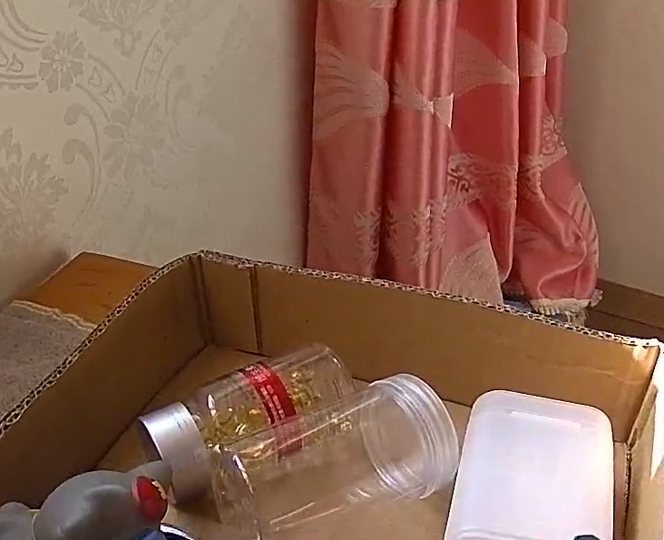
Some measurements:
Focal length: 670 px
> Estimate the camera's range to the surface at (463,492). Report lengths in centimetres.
24.2 centimetres.
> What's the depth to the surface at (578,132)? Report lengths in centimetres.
124.1 centimetres.
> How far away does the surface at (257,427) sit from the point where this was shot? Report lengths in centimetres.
27.4 centimetres.
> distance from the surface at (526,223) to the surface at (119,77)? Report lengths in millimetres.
750 millimetres.
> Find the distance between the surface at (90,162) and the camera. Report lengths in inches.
20.7 inches.
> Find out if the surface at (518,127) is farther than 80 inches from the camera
No.
